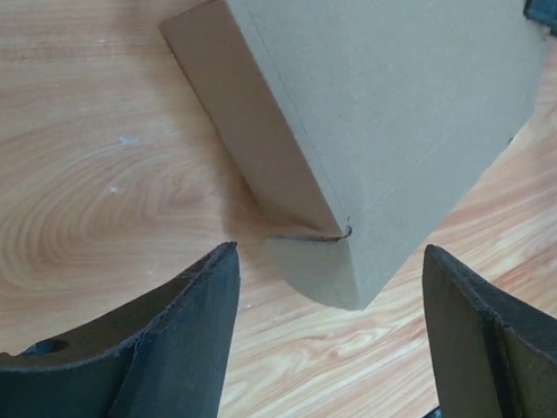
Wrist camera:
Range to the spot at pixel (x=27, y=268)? 7 in or so.
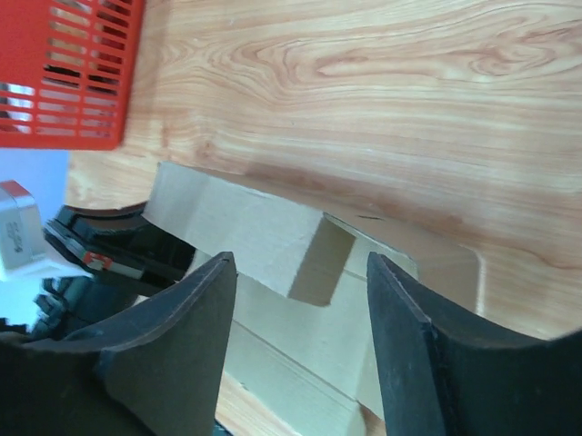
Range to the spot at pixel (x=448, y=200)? 10 in or so.
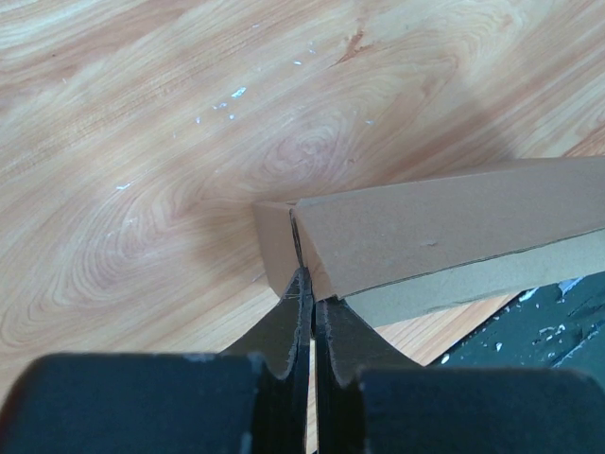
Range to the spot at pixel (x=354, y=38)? 9 in or so.
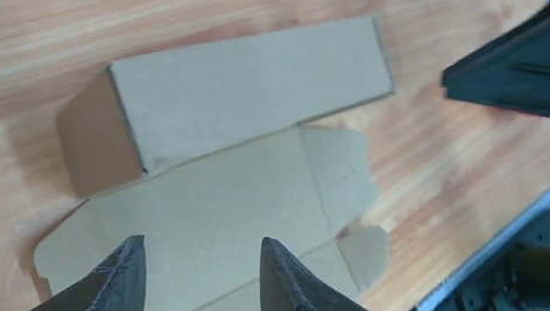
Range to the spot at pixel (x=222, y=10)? 14 in or so.
